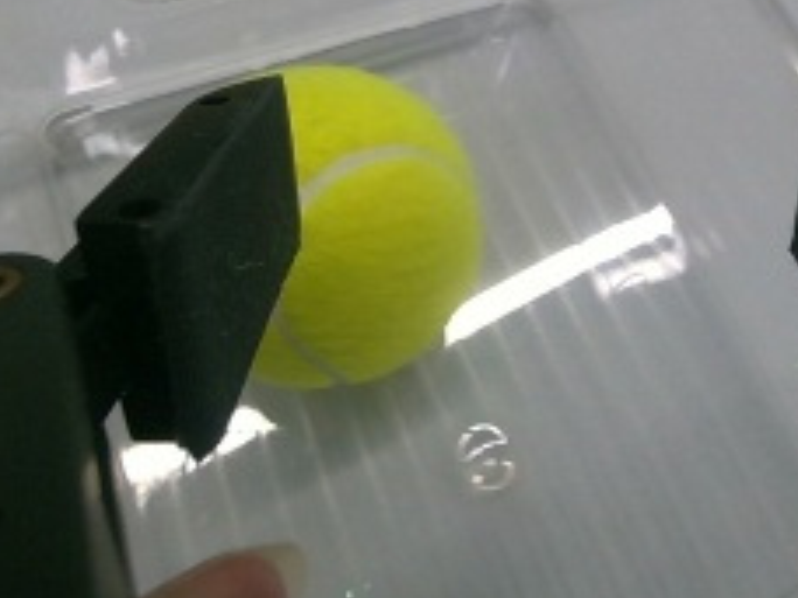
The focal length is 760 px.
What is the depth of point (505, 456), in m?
0.178
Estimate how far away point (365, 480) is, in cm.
17.1
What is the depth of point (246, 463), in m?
0.168
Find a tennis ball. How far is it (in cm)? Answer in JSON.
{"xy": [379, 285], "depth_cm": 14.3}
